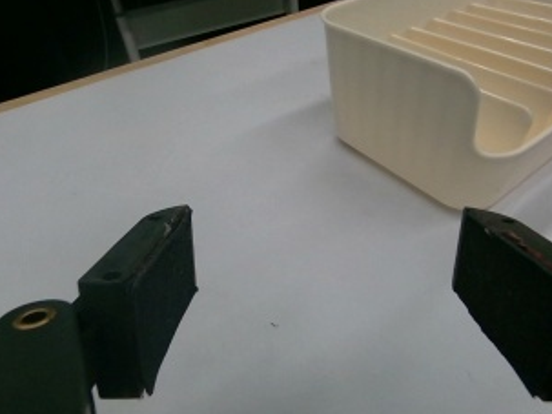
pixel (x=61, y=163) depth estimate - 13 inches
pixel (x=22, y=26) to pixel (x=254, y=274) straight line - 65 inches
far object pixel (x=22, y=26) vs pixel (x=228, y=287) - pixel (x=22, y=26)
